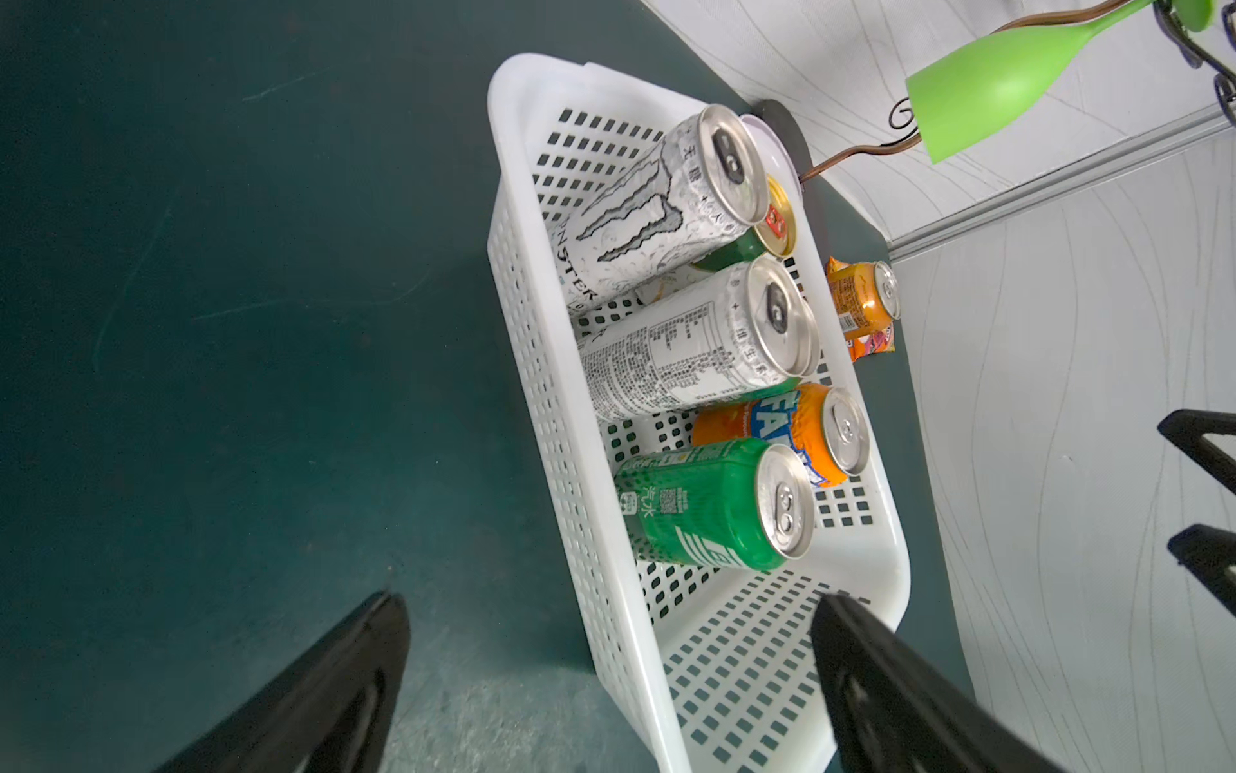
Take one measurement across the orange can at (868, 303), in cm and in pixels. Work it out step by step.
Actual size ≈ 6.1 cm
Edge pixels: (855, 264), (877, 330)
Size in pixels = √((877 - 855)² + (330 - 264)²) = 70 px
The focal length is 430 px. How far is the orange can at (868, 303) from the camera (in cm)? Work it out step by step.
Depth = focal length × actual size / size in pixels = 430 × 6.1 / 70 = 37.5 cm
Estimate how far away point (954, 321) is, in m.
0.755
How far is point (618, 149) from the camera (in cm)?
26.0
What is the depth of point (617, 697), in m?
0.230
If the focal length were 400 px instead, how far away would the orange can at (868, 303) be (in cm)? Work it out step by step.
Depth = focal length × actual size / size in pixels = 400 × 6.1 / 70 = 34.9 cm
